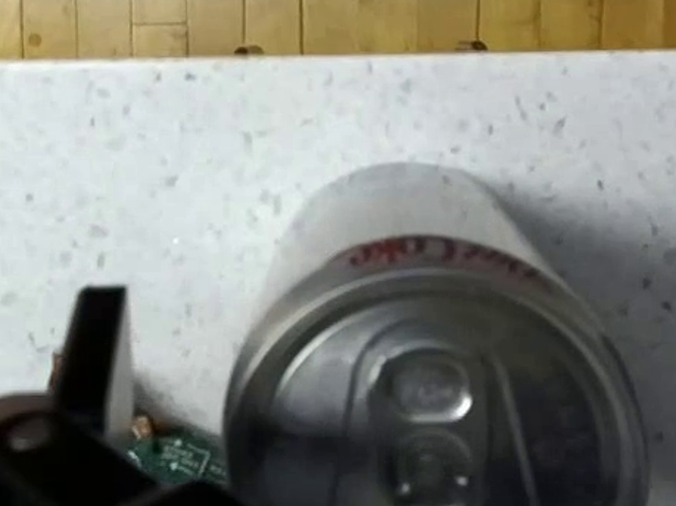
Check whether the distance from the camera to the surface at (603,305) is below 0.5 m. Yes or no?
yes
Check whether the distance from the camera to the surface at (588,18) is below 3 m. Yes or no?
yes
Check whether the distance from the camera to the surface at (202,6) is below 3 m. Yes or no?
yes
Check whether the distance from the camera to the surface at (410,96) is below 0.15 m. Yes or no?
no
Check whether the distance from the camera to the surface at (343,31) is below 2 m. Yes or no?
yes
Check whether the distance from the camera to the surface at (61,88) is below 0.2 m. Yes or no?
no
